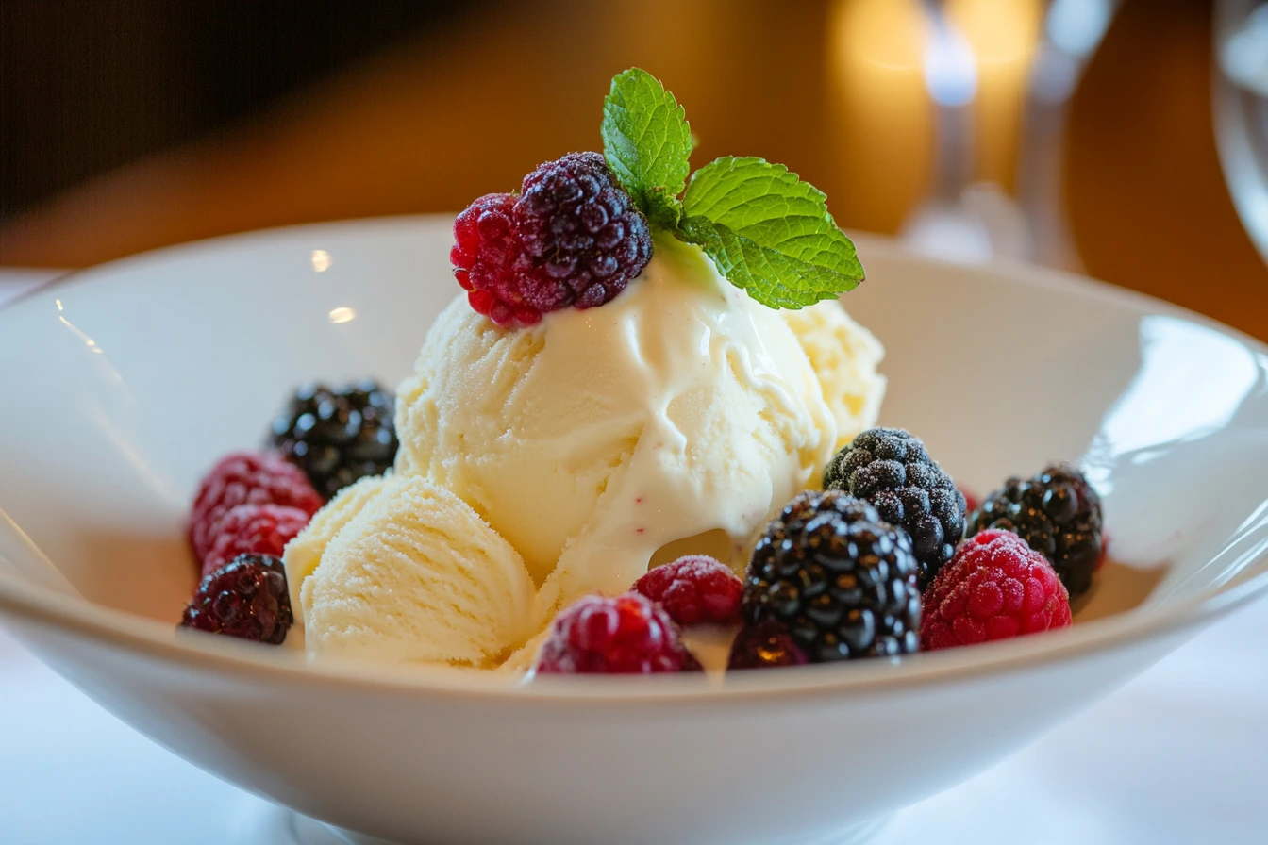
The blackberry @ (836, 579) is approximately 0.8 inches in width.
Of the mint sprig @ (726, 203) and the blackberry @ (836, 579), the more remote from the camera is the mint sprig.
The longest measurement of the mint sprig @ (726, 203) is around 1.9 inches.
